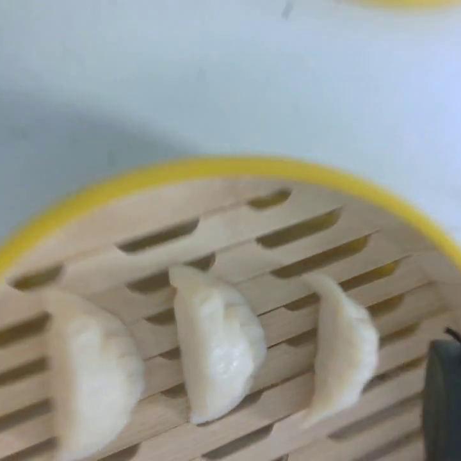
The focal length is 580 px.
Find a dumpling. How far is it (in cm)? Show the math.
Position in the image: (96, 363)
Edge pixels: (51, 376), (143, 369)
Size in the image = √((143 − 51)² + (376 − 369)²) = 92 px
True size ≈ 3.1 cm
Distance = focal length × true size ÷ size in the image = 580 × 3.1 ÷ 92 = 19.5 cm
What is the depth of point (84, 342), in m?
0.200
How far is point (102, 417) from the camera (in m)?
0.199
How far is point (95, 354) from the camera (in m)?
0.200
